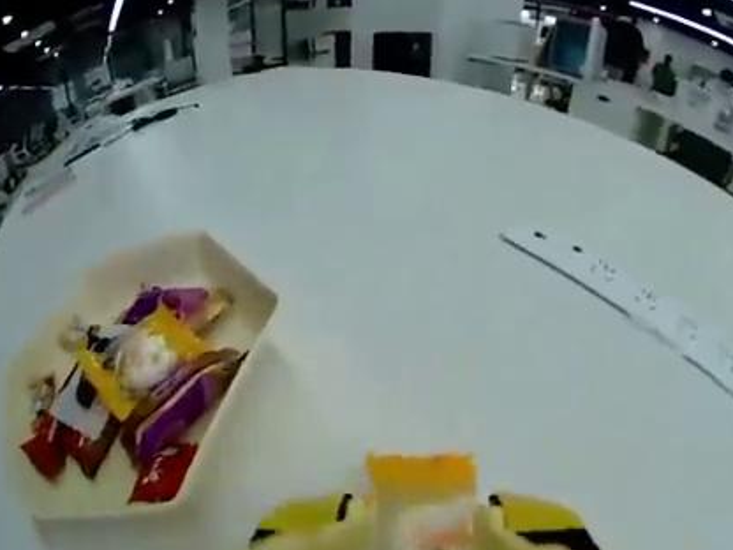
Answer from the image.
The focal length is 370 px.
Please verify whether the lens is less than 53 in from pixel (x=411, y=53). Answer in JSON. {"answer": false}
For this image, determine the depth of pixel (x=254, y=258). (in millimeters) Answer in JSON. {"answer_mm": 280}
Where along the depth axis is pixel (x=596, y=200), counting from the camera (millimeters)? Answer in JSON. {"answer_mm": 356}
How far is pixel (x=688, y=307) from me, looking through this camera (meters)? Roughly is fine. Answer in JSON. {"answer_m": 0.22}
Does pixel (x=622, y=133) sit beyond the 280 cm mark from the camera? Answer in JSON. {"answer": false}
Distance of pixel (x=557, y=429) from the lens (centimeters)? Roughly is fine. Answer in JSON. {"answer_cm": 15}
